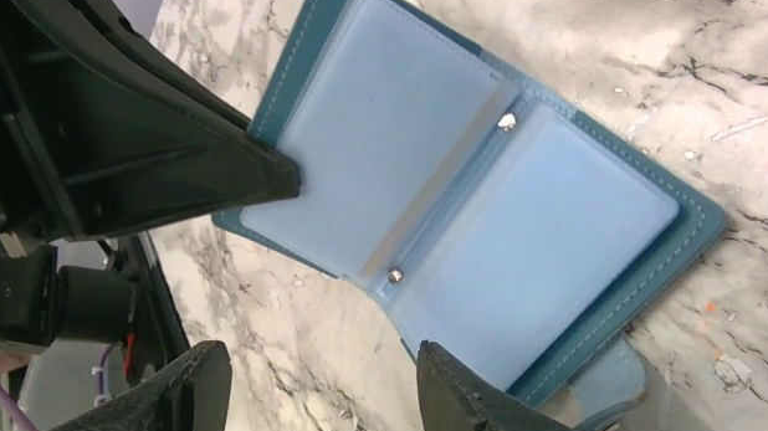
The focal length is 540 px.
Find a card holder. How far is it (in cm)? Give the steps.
Position in the image: (517, 215)
Edge pixels: (271, 82), (627, 321)
Size in the image = sqrt((627 - 271)^2 + (321 - 82)^2) = 429 px
True size ≈ 13.2 cm
Distance = focal length * true size / size in the image = 540 * 13.2 / 429 = 16.6 cm
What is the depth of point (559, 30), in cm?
17.9
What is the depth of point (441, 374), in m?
0.11
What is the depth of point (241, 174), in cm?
19.1
